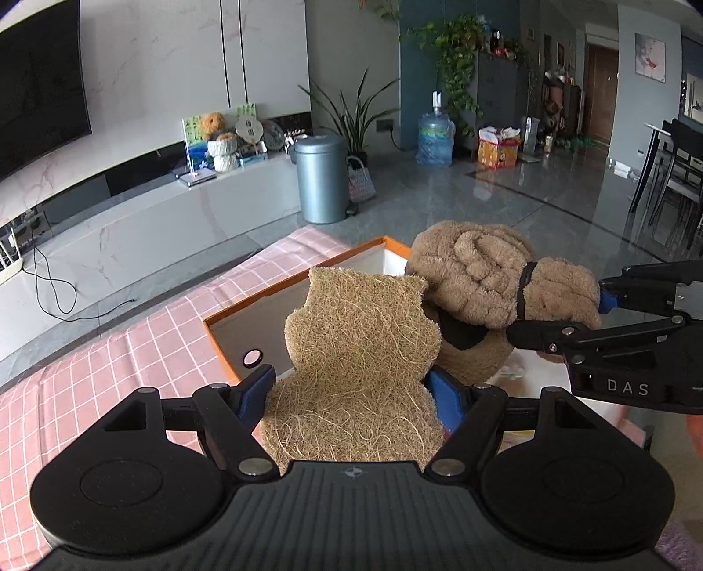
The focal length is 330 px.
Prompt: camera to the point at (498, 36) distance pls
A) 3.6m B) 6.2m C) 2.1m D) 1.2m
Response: C) 2.1m

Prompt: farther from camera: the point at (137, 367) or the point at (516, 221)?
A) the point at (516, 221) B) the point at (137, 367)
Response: A) the point at (516, 221)

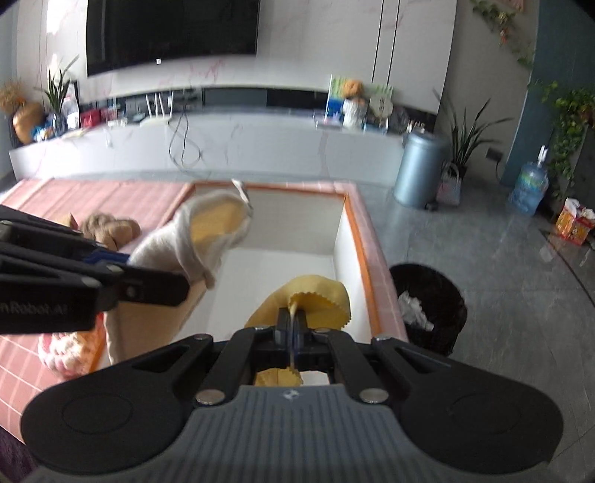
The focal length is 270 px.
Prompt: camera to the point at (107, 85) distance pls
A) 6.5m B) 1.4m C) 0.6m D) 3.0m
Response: B) 1.4m

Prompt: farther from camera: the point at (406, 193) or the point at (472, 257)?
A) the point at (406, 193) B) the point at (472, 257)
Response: A) the point at (406, 193)

